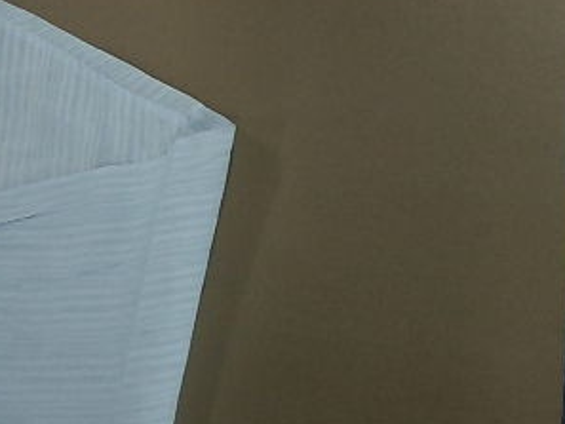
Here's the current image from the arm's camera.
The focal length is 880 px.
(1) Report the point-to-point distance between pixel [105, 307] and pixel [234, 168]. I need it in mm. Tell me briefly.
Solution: Approximately 93 mm.
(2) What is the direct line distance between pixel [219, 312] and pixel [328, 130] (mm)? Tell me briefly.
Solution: 105 mm
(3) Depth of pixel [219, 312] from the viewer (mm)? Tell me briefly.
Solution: Pixel [219, 312] sits about 443 mm away.
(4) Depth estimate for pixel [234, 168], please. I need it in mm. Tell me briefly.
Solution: The depth is 456 mm.
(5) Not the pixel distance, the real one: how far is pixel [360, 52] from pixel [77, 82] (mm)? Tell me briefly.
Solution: approx 155 mm
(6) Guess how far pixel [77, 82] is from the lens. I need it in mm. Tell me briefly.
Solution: 485 mm, roughly.
